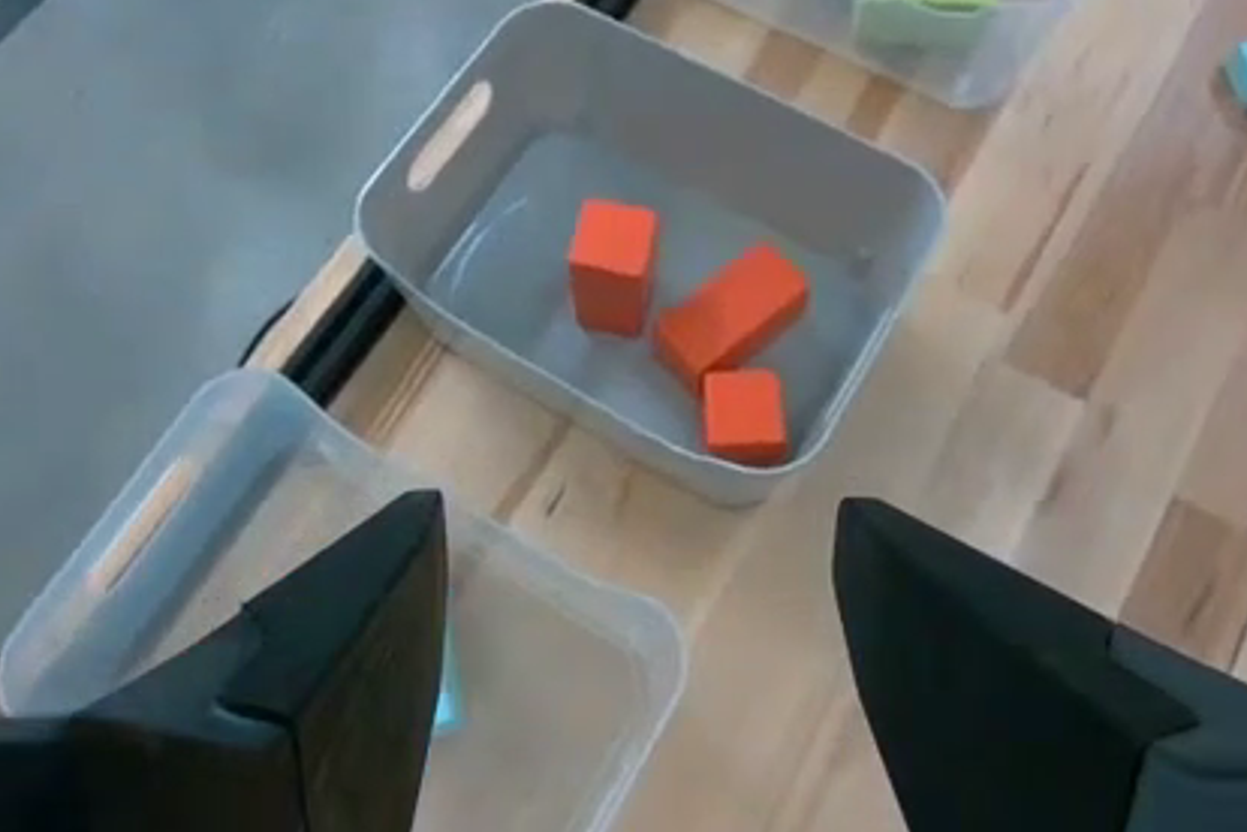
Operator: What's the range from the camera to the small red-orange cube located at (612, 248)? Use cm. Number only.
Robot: 37.5
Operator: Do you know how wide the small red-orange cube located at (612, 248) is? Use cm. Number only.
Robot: 3.3
